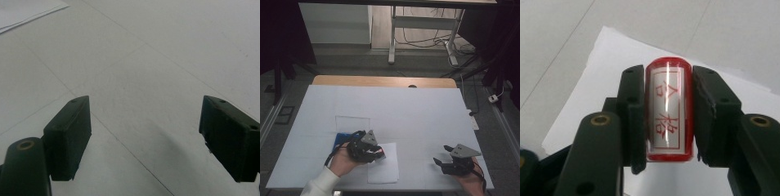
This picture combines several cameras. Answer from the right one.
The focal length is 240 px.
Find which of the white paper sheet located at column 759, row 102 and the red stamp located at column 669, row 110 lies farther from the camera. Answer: the white paper sheet
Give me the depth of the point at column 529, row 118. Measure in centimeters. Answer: 16.8 centimeters
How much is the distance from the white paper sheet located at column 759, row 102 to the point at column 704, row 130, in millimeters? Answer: 111 millimeters
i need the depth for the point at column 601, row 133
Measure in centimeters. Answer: 7.3 centimeters
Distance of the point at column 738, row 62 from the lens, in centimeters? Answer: 19.5 centimeters
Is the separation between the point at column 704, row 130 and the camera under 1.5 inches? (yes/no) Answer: no
